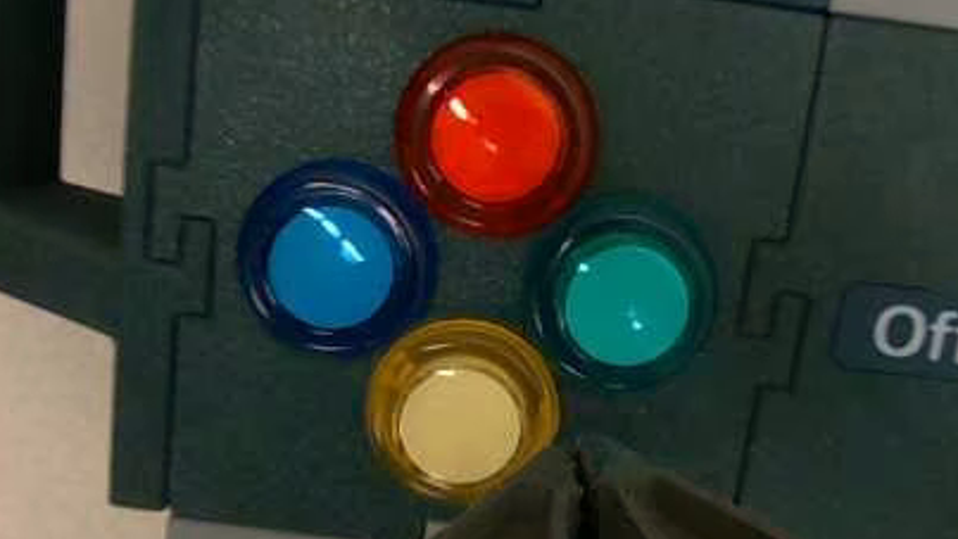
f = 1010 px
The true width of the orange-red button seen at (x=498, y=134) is three centimetres.
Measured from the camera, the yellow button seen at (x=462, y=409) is sixteen centimetres away.
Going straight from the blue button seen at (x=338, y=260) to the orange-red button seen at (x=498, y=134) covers three centimetres.
